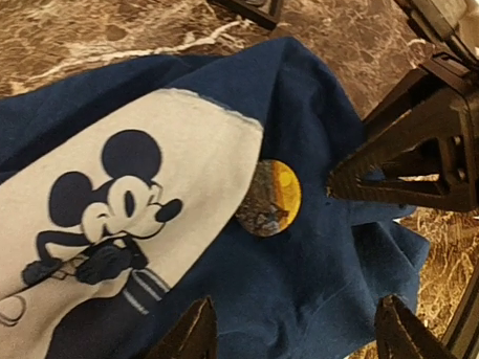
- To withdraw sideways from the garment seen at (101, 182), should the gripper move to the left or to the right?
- Right.
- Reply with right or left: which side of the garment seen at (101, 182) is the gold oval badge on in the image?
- Right.
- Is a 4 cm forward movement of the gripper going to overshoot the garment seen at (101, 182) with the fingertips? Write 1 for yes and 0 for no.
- 0
